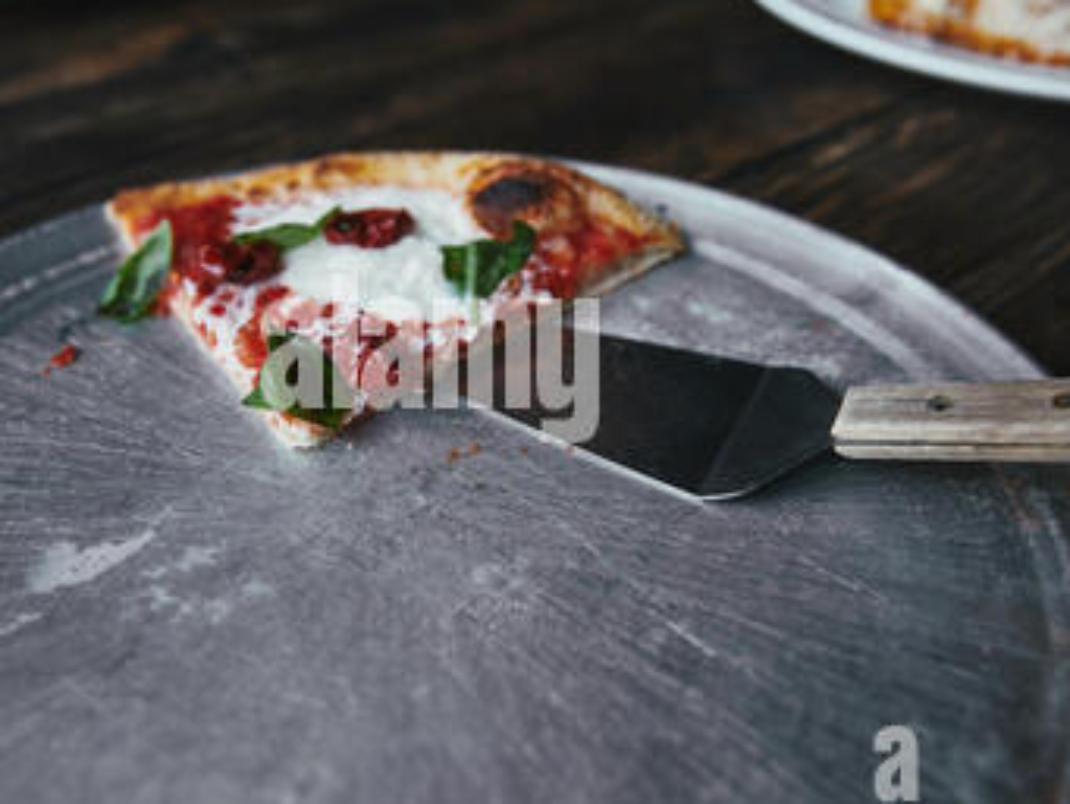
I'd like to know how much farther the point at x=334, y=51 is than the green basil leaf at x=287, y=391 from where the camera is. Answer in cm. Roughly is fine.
19

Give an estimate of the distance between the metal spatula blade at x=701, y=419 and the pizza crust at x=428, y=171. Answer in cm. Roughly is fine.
12

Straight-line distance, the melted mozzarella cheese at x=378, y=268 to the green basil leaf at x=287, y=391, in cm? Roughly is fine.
6

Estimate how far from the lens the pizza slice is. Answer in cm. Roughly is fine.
39

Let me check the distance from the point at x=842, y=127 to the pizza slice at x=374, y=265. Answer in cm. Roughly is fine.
18

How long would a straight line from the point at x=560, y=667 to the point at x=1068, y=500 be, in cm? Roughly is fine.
12

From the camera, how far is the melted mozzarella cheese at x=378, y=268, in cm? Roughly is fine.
39

